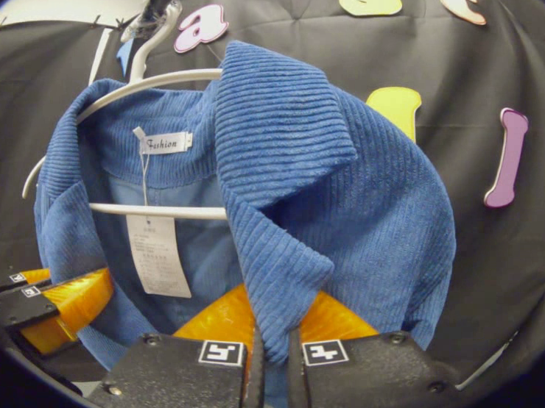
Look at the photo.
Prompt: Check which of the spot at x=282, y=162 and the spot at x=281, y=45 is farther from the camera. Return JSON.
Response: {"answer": "spot at x=281, y=45"}

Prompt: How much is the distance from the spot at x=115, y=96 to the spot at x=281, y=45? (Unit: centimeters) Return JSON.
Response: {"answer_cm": 56.5}

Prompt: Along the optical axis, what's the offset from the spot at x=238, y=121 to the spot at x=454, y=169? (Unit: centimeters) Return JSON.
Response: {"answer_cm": 32.6}

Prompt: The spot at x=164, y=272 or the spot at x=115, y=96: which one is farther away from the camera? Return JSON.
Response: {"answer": "spot at x=164, y=272"}

